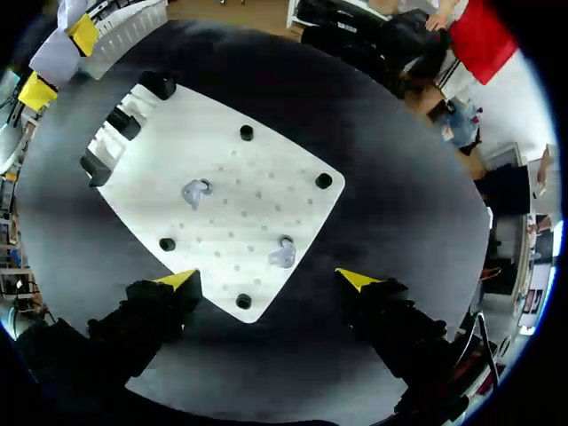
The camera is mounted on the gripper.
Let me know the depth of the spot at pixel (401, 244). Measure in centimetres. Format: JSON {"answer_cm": 16.7}
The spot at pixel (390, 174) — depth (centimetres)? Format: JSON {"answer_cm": 17.8}
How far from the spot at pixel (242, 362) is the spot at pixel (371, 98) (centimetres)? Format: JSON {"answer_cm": 34.6}
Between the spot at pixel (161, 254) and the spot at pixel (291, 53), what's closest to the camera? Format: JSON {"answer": "spot at pixel (161, 254)"}
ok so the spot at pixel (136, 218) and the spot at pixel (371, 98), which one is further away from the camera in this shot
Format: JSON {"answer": "spot at pixel (371, 98)"}
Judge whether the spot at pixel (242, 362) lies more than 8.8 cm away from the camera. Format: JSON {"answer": true}
